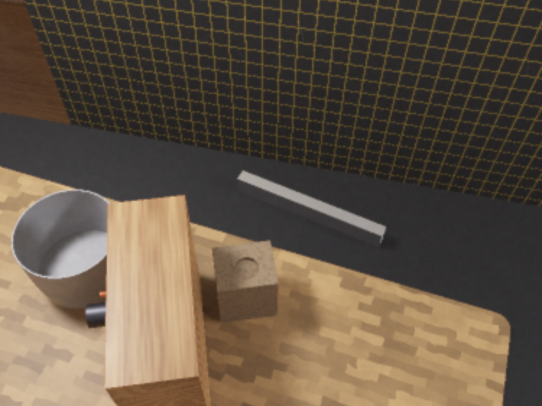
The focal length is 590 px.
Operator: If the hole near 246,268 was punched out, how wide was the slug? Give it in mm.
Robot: 26
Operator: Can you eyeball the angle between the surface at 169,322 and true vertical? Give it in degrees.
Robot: 90
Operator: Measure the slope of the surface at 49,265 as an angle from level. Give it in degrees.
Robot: 1
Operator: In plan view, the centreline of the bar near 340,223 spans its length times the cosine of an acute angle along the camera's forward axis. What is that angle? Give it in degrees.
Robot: 65
